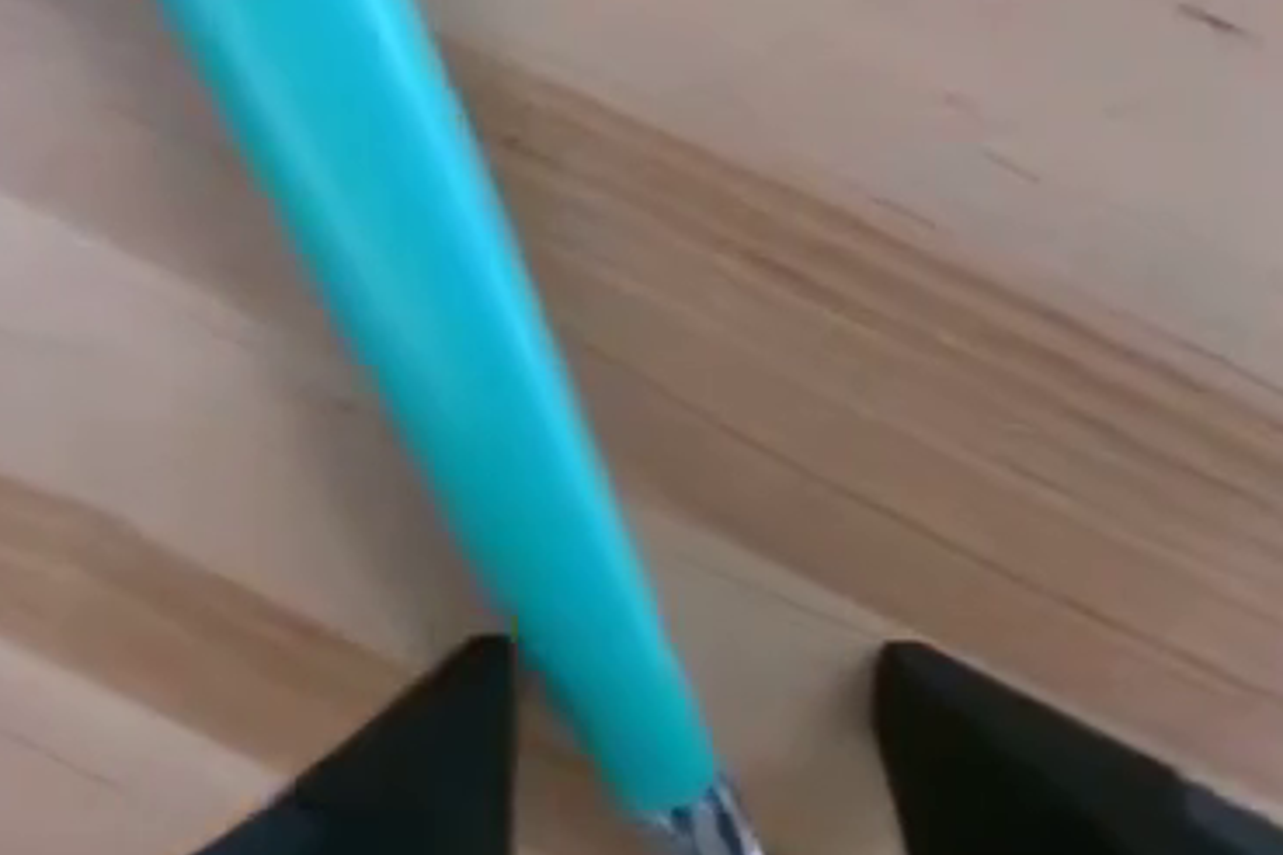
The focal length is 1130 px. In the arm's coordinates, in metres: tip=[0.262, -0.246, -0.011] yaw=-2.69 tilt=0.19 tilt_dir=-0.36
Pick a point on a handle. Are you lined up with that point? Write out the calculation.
Handle: at (429, 318)
Going straight down, the gripper lands at: (734, 680)
Gap right in the picture ~ -0.023 m
Gap up in the picture ~ 0.036 m
Picture right, in the arm's axes = (cos(yaw), sin(yaw)) = (cos(-2.69), sin(-2.69)) = (-0.900, -0.436)
Picture up, in the arm's axes = (-sin(yaw), cos(yaw)) = (0.436, -0.900)
Move = gap right * picture right + gap up * picture up = -0.023 * (-0.900, -0.436) + 0.036 * (0.436, -0.900) = (0.036, -0.022) m
New position = tip + move = (0.262, -0.246) + (0.036, -0.022) = (0.298, -0.268) m
Distance to move = sqrt(0.036**2 + (-0.022)**2) = 0.042 m
Lined up (within 0.02 m)? 0.042 >= 0.02, so no
